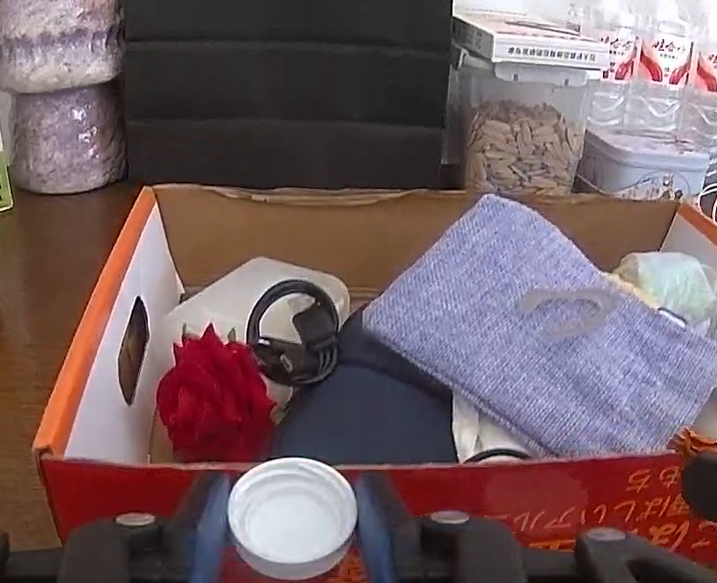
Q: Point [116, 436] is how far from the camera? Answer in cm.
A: 25.3 centimetres
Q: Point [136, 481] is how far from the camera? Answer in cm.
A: 19.1 centimetres
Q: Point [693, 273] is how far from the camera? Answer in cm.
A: 35.9 centimetres
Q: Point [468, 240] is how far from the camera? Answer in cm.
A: 32.4 centimetres
